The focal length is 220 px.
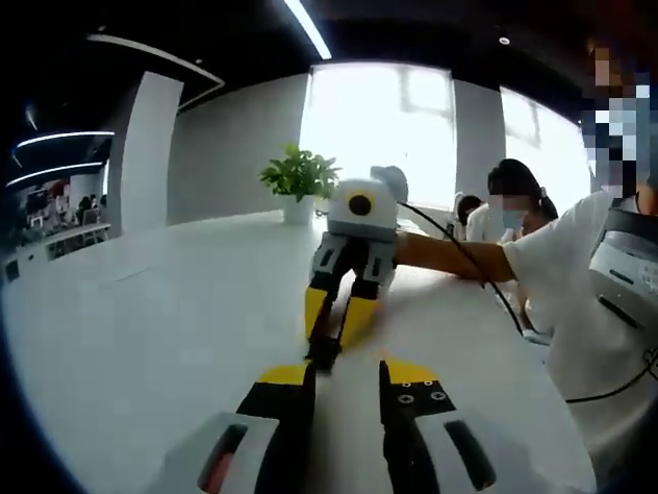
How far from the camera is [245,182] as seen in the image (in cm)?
246.9

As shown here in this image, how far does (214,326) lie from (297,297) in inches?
4.13

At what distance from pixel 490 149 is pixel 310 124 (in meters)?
2.049

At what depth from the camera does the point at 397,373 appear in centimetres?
8.8

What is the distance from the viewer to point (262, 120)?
2.286 metres

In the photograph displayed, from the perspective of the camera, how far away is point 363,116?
211.2cm

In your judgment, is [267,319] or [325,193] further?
[325,193]

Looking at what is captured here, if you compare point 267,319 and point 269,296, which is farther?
point 269,296

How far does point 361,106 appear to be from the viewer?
2088 millimetres

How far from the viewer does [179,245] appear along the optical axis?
1.540ft

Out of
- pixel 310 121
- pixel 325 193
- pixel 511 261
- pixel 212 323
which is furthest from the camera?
pixel 310 121

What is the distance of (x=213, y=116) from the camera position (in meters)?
2.371

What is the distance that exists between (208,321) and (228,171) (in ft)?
9.068

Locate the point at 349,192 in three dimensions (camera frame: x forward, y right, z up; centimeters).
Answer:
(21.5, 2.0, 5.4)

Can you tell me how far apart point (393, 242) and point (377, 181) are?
0.235 feet

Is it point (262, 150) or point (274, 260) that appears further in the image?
point (262, 150)

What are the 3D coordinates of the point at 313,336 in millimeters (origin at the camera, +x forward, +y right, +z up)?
(168, -13, -72)

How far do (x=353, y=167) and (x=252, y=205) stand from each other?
49.32 inches

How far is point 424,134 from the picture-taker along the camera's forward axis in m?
1.992

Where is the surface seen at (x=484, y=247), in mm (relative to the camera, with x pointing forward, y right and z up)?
(320, 273, 3)

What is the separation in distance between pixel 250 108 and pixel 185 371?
2.986m

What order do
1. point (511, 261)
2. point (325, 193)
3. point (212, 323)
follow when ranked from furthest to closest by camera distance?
point (325, 193) > point (511, 261) > point (212, 323)

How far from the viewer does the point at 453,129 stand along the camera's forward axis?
1875 millimetres
